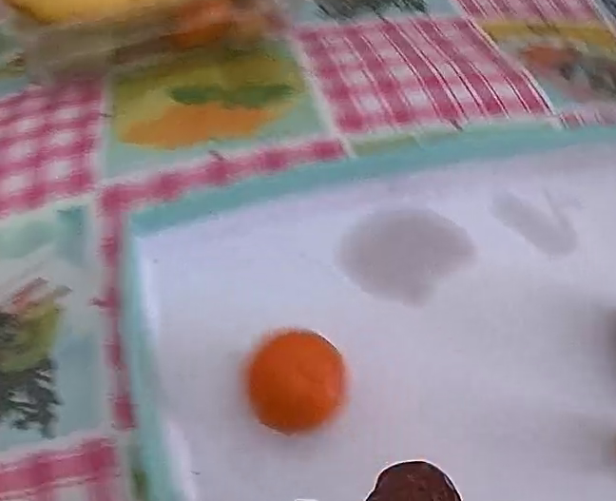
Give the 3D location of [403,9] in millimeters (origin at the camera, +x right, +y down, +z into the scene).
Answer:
(62, -177, 393)

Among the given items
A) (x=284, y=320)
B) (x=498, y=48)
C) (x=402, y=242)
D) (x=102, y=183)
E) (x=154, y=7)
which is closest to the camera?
(x=284, y=320)

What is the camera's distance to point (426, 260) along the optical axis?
9.88 inches

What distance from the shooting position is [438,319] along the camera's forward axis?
234mm

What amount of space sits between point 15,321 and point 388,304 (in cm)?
16.9

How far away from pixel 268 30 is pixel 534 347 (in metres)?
0.252

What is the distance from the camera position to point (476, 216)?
266 mm

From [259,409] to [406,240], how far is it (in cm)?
10.6

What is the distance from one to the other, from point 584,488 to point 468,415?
2.13 inches

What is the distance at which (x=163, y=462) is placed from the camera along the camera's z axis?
0.184m

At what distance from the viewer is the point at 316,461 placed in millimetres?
200

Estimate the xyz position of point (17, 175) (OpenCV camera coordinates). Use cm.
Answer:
(-16.0, -4.7, 29.3)

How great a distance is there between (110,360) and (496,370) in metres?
0.159

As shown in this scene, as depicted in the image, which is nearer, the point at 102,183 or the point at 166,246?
the point at 166,246

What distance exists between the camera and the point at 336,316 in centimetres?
23.6

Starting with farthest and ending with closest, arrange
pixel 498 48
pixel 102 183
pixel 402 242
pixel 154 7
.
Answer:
pixel 498 48
pixel 154 7
pixel 102 183
pixel 402 242

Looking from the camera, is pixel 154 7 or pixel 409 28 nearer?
pixel 154 7

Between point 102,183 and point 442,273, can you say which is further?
point 102,183

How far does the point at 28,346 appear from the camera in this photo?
0.778 ft

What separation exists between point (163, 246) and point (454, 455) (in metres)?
0.149

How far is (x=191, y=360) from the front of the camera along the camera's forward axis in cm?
22.6

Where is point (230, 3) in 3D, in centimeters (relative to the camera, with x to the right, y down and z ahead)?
(-4.9, -14.7, 32.2)

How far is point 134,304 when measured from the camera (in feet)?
0.707
